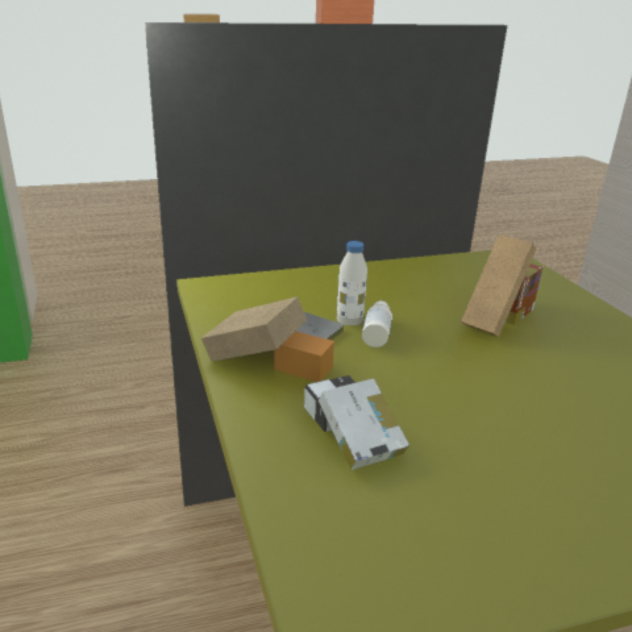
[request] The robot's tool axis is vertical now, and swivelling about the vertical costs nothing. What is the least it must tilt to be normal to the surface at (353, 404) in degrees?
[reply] 25 deg
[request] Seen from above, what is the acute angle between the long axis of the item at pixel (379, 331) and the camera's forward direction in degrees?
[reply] 10 deg
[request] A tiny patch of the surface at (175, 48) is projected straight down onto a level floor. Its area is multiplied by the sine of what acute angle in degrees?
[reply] 0 deg
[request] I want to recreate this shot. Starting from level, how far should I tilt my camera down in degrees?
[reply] 27 deg
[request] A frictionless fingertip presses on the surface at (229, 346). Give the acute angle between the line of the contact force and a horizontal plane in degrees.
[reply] 0 deg
